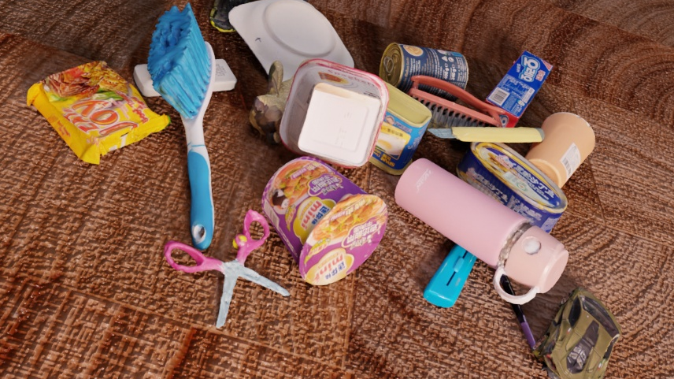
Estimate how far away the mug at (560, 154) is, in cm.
99.6
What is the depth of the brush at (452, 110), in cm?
99.7
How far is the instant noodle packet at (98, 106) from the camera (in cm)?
81.1
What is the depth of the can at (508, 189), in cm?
93.1
